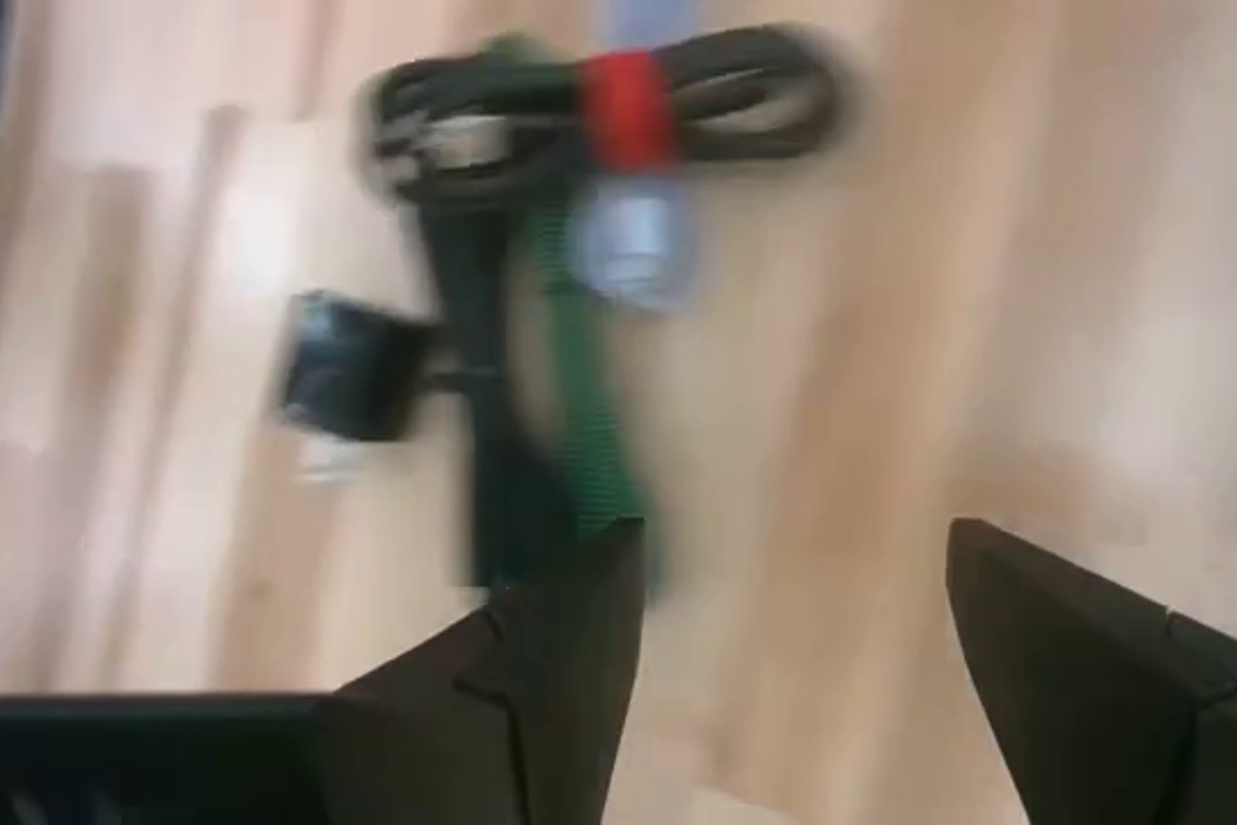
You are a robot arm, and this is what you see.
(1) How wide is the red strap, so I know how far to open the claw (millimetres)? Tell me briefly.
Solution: To fit around the red strap, the fingers should spread 20 millimetres.
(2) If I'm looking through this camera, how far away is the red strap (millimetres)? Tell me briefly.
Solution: The distance from the camera to the red strap is 184 millimetres.
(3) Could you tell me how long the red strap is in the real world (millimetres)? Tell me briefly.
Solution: The span of the red strap along its longest direction is 28 millimetres.
